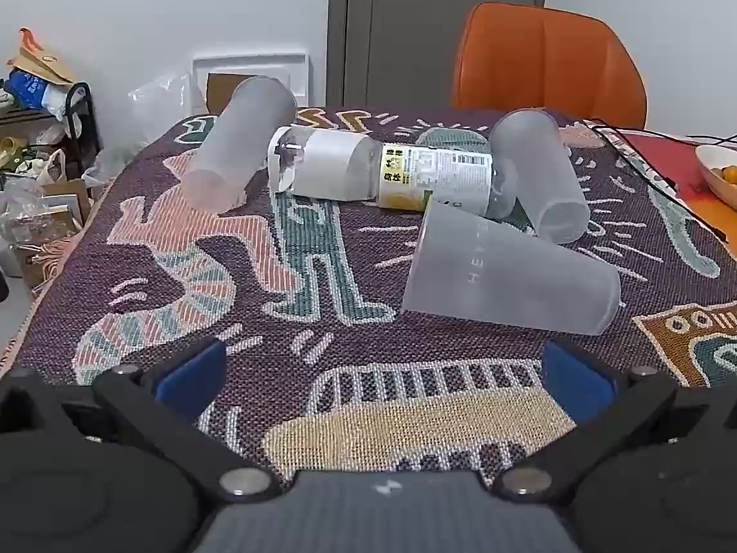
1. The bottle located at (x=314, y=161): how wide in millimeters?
about 60 millimeters
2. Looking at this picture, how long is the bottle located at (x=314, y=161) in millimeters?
about 232 millimeters
